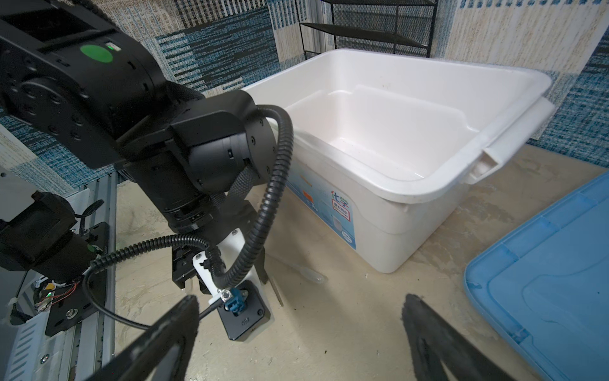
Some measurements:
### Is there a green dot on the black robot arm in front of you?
Yes, there is a green dot on the upper part of the black arm.

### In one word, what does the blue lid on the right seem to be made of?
Plastic

### Give the along-axis distance from the fingertip plane to the spot at (309, 275). Measure in cm. Number only.
15.2

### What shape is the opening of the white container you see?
A rectangle with rounded corners.

